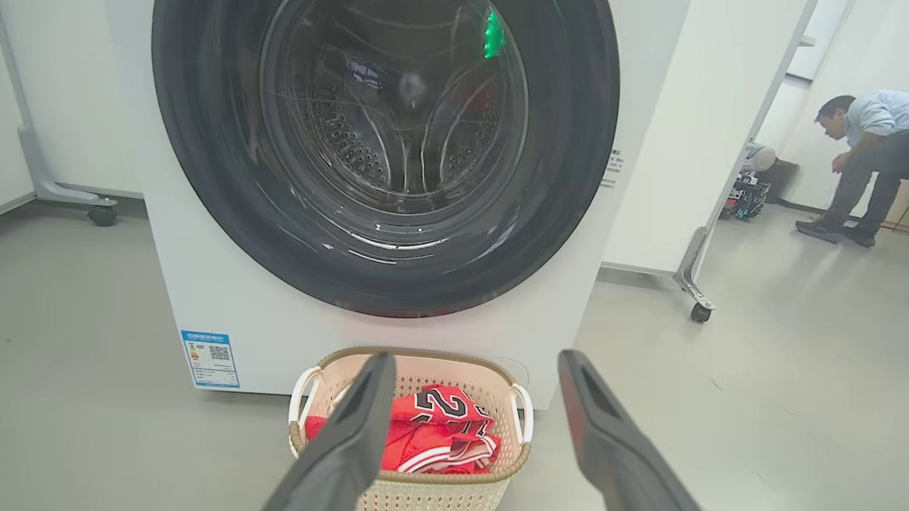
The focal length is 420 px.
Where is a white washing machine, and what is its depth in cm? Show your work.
Position in the image: (387, 135)
Endpoints: (146, 200), (620, 200)
Size in the image = 620 − 146 = 474 px
Physical size ≈ 60.2 cm
Depth = focal length × physical size ÷ size in the image = 420 × 60.2 ÷ 474 = 53.3 cm
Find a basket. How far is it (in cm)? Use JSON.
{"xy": [414, 502], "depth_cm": 50.0}
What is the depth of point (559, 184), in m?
0.512
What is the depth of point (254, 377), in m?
0.638
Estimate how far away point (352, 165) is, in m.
0.545
